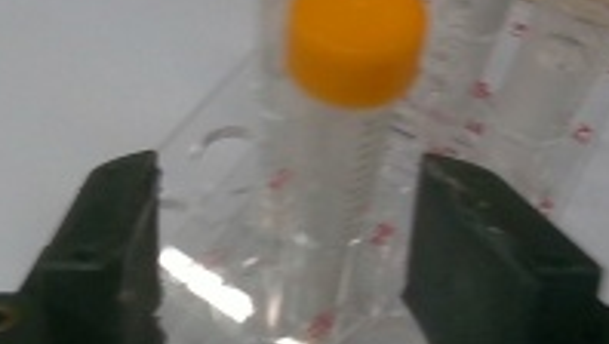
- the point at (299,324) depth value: 12 cm
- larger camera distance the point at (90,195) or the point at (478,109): the point at (478,109)
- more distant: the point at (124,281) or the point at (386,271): the point at (386,271)
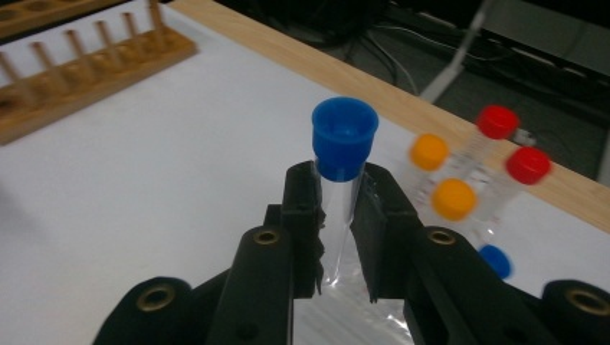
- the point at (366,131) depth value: 7 cm
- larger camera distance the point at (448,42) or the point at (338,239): the point at (448,42)
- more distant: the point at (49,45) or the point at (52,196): the point at (49,45)
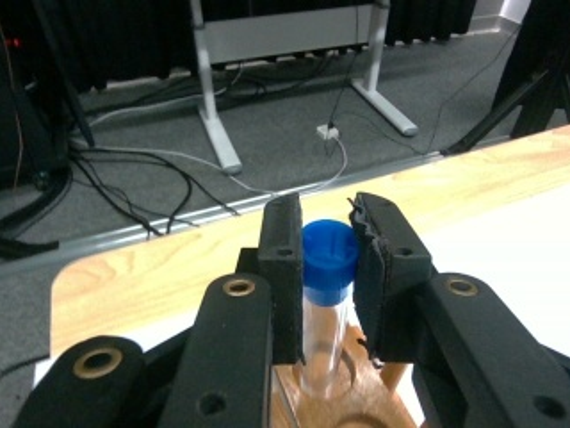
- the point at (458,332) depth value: 6 cm
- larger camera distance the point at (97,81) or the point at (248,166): the point at (97,81)
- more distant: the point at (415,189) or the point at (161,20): the point at (161,20)
